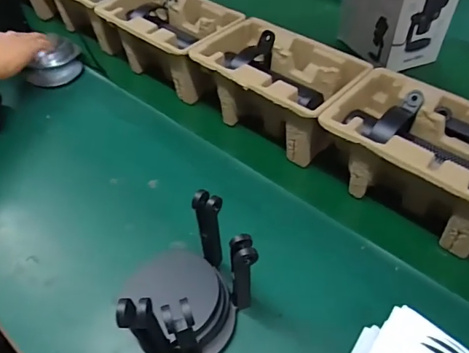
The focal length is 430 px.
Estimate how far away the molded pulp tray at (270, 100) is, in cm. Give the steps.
Edge pixels: (190, 57), (329, 135)
True span ≈ 23.6 cm
Apparent span = √((329 − 190)² + (135 − 57)²) = 159 px
Depth = focal length × true span ÷ apparent span = 430 × 23.6 ÷ 159 = 63.8 cm
